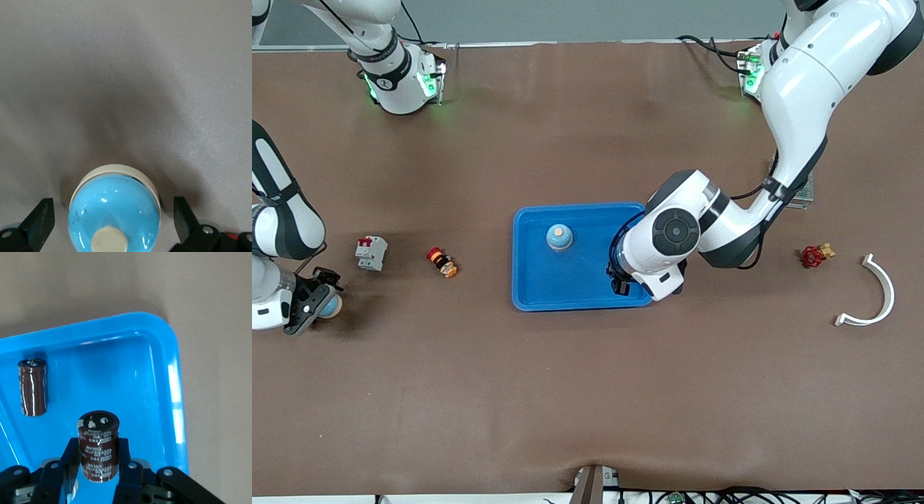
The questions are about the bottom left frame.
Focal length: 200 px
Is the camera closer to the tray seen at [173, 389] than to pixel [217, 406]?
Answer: Yes
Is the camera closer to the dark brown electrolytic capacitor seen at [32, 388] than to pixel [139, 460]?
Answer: No
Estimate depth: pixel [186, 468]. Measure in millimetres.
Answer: 238 millimetres
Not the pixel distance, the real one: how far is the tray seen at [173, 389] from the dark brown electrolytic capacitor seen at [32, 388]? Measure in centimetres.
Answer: 14.6 centimetres
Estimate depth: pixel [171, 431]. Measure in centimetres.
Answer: 22.2 centimetres
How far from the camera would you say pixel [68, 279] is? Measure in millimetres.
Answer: 198 millimetres
